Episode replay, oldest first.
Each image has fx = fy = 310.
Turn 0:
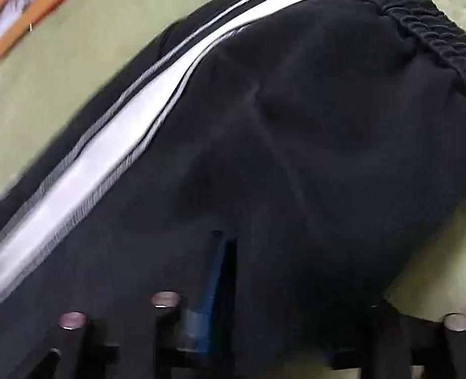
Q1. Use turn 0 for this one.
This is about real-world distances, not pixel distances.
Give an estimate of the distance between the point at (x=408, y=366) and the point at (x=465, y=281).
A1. 8.6 cm

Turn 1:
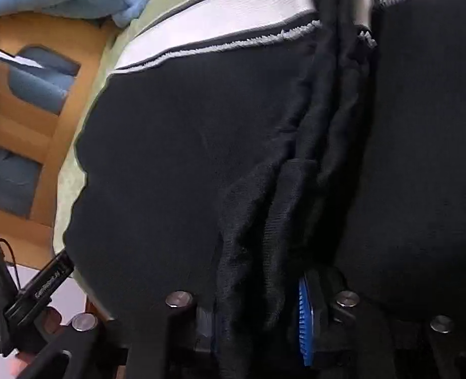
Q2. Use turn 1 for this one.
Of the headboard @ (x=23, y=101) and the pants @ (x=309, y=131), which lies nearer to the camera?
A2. the pants

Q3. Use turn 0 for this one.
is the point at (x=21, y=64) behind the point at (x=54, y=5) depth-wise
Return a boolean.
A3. false

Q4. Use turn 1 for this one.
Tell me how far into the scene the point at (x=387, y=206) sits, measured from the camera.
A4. 10.2 cm

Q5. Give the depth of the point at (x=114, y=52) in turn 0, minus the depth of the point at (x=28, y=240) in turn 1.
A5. -14.6 cm

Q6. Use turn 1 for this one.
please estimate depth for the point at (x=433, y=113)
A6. 9.4 cm

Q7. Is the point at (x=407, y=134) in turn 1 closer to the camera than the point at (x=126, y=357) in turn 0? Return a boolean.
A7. false

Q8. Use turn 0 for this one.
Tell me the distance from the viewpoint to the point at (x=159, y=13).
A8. 39.3 cm

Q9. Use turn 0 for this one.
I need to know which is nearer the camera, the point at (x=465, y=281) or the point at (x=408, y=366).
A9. the point at (x=408, y=366)

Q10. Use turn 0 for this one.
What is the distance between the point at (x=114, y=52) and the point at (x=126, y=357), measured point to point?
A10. 43.0 cm

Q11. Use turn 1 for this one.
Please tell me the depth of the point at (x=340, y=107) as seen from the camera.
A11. 11.0 cm

